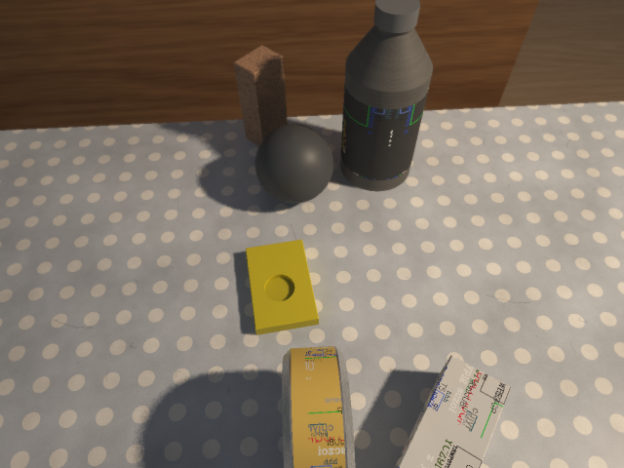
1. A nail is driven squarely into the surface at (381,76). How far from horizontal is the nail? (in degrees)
33 deg
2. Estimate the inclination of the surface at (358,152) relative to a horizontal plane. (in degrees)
90 deg
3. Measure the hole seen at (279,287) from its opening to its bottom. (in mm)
4 mm
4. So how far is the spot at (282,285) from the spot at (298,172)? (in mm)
89 mm
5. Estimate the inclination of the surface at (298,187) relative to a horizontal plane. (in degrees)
80 deg
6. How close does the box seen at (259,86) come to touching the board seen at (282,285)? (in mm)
118 mm
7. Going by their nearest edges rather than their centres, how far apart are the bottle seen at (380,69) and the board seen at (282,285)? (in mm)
81 mm
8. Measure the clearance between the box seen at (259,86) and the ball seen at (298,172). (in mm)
27 mm
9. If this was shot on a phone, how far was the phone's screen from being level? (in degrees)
35 deg
